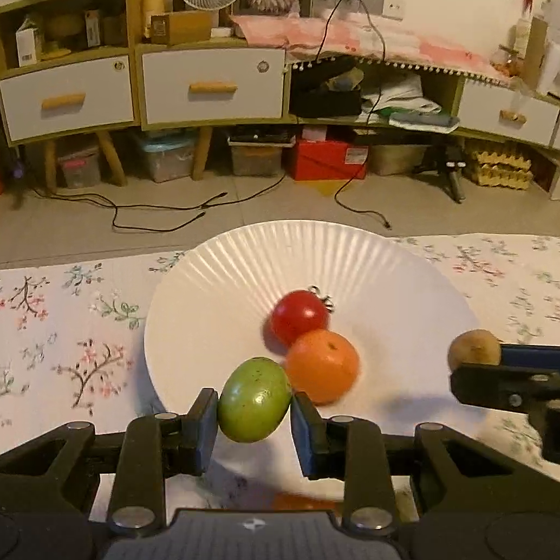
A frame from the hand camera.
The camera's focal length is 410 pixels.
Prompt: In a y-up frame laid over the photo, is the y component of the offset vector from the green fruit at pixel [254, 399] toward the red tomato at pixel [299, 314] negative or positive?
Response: positive

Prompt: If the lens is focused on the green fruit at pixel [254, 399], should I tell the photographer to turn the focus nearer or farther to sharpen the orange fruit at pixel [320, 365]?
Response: farther

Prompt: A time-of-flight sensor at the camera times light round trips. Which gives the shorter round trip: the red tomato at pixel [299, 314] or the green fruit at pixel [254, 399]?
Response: the green fruit

